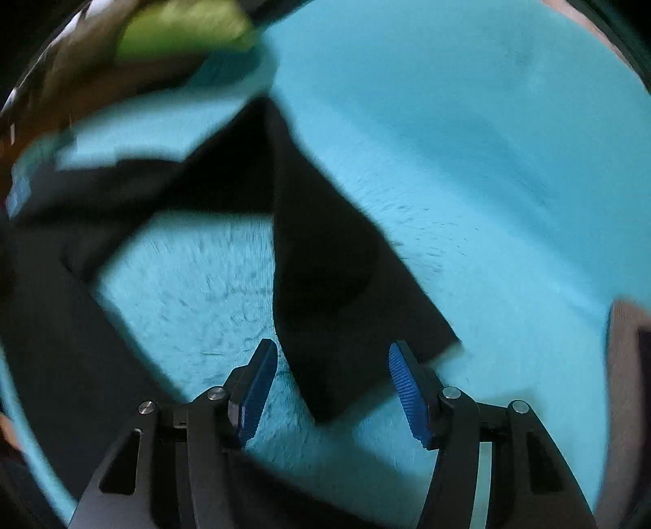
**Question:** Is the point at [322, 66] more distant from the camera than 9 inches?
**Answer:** yes

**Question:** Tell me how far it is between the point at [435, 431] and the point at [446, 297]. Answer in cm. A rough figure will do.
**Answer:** 14 centimetres

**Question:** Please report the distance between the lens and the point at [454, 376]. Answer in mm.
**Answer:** 146 millimetres

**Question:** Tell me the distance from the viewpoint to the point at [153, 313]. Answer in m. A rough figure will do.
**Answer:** 0.12 metres

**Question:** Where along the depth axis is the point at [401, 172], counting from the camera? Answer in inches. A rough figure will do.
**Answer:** 12 inches

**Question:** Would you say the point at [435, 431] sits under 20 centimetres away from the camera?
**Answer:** yes

